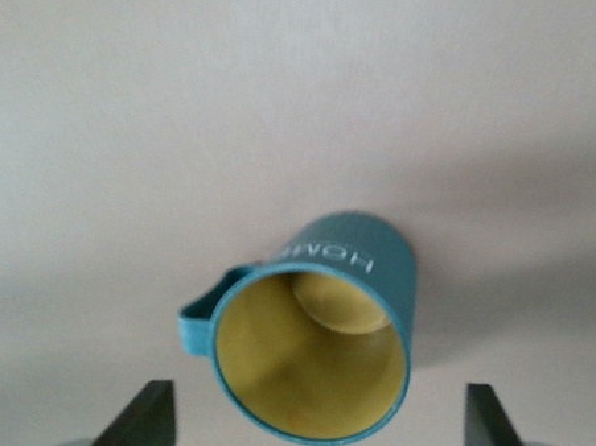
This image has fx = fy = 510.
How far are the fingers' ends from the cup near (319,346)? -> I'd put it at 122 mm.
